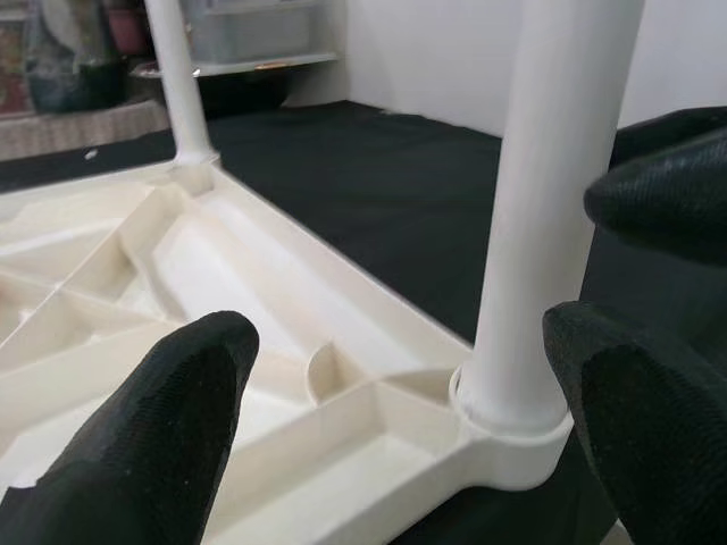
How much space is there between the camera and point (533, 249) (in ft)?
0.558

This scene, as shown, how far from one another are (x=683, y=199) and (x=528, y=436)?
12.7 centimetres

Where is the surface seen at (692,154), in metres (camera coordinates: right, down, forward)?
(0.069, -0.025, 0.101)

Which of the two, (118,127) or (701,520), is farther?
(118,127)

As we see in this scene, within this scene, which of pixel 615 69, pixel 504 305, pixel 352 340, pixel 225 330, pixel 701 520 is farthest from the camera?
pixel 352 340

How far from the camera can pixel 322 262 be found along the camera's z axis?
34.8cm

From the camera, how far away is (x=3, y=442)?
0.764 ft

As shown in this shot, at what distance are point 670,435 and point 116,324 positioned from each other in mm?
310

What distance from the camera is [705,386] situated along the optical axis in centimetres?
6.5

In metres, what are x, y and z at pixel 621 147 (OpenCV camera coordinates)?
(0.082, -0.041, 0.154)

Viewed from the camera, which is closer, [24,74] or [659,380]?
[659,380]

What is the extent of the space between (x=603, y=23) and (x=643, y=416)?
0.119m

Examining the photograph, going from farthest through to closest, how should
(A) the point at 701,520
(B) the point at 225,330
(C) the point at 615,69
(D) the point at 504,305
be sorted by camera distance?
(D) the point at 504,305 → (C) the point at 615,69 → (B) the point at 225,330 → (A) the point at 701,520

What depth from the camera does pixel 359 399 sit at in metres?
0.220

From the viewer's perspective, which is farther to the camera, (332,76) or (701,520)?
(332,76)

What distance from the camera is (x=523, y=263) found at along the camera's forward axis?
17.4 cm

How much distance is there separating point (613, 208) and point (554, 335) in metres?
0.039

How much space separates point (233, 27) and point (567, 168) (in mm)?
829

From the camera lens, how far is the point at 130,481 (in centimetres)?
5.7

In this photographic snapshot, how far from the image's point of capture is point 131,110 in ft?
3.417

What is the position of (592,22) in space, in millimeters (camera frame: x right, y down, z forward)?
(65, -74, 138)

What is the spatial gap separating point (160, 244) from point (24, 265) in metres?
0.101

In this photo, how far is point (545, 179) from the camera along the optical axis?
6.24 inches
